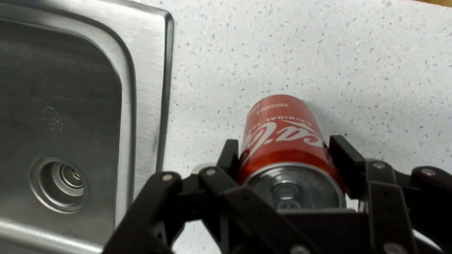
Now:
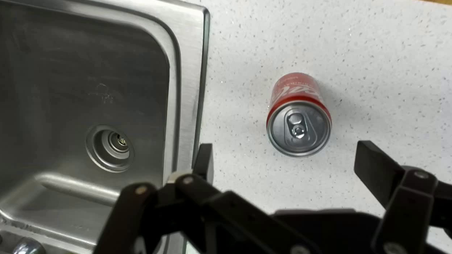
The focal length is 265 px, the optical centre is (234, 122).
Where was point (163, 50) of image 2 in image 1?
[113, 66]
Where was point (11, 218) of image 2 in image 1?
out of view
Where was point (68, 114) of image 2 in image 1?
[8, 143]
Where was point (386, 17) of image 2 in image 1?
[404, 29]
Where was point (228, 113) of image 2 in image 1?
[199, 150]
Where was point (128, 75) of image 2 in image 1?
[82, 97]
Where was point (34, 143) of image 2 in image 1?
out of view
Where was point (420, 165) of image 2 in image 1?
hidden
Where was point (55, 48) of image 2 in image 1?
out of view
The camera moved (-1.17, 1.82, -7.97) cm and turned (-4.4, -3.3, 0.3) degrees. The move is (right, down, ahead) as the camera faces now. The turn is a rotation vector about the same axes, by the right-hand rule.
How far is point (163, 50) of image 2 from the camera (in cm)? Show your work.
In image 1: (113, 66)
Lens distortion: small
Without the rotation = (113, 66) rotated by (4.4, 3.3, -0.3) degrees = (129, 47)
Disparity in x = 129 - 163 = -34 px
Pixels from centre = 129 - 234 = -105 px
Depth = (focal length × move right - pixels from centre × move ahead) / disparity = (265 × (-1.17) - (-105) × (-7.97)) / (-34) = (-310.05 - 836.85) / (-34) = -1146.9 / (-34) = 33.7 cm
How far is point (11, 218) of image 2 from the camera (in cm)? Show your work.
In image 1: out of view, so can't triangulate
Depth ≈ 56.0 cm
